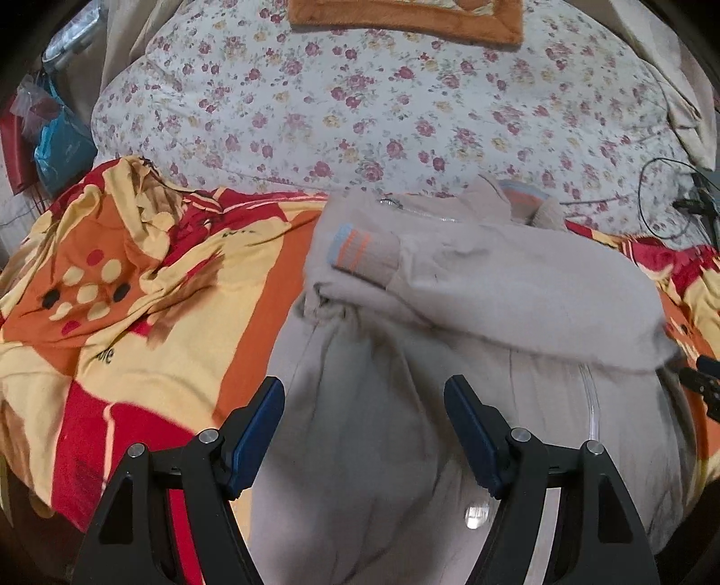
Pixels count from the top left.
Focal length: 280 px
(1) The floral quilt located at column 360, row 112 closer than the beige jacket located at column 517, row 288?
Solution: No
(2) If you measured from the camera, would pixel column 564, row 331 or pixel column 178, row 292 be closer?
Solution: Pixel column 564, row 331
(3) Along the optical axis, what's the offset from pixel column 465, row 354 to pixel column 282, row 204?
Solution: 18.1 cm
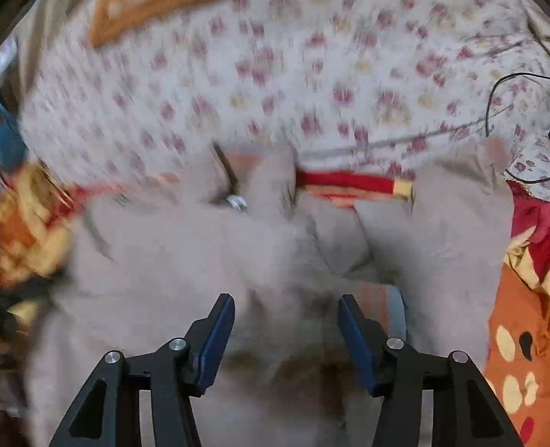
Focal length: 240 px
(4) The jacket located at column 190, row 266 closer than pixel column 359, row 329?
Solution: No
(5) If you measured from the camera, would pixel column 305, row 304 or pixel column 121, row 162 be closer?
Solution: Pixel column 305, row 304
(6) Along the optical axis, what's the offset from pixel column 176, row 263 to pixel column 258, row 157?
Solution: 6.9 cm
